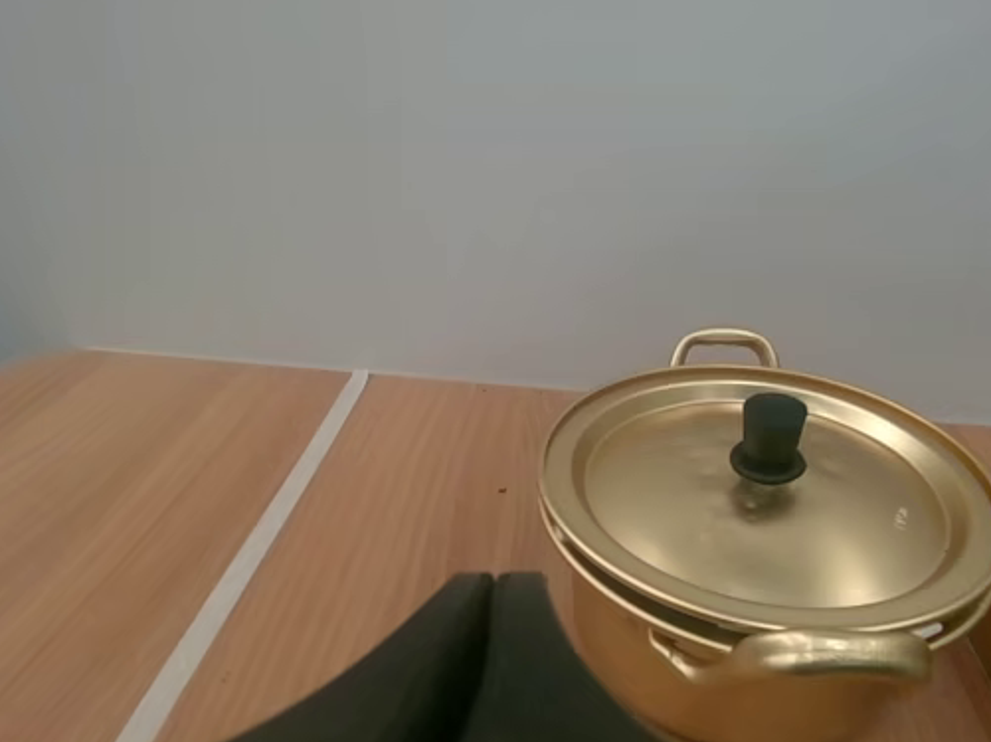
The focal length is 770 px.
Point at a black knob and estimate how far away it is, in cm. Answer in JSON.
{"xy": [770, 438], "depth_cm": 27.4}
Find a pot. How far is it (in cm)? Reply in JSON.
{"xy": [772, 640], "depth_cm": 20.4}
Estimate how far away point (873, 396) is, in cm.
33.9
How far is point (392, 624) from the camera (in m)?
0.313
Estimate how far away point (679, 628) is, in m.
0.229
